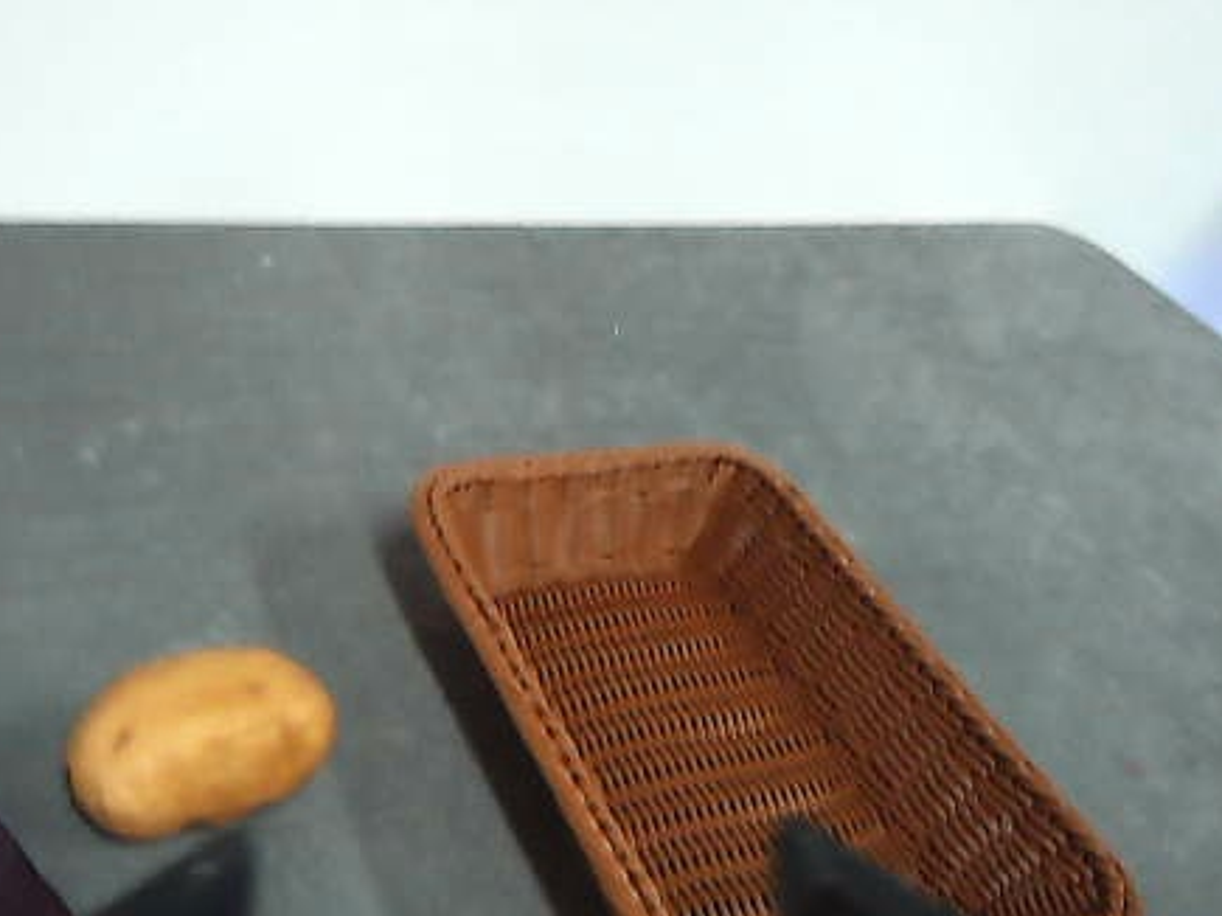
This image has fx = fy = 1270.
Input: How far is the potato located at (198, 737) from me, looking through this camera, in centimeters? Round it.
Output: 43 centimeters.
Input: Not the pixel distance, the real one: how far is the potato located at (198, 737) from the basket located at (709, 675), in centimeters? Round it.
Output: 24 centimeters.
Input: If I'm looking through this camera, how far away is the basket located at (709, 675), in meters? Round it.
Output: 0.58 meters.
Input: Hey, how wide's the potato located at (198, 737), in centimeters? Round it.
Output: 6 centimeters.
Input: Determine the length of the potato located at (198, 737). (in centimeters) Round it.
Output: 9 centimeters.
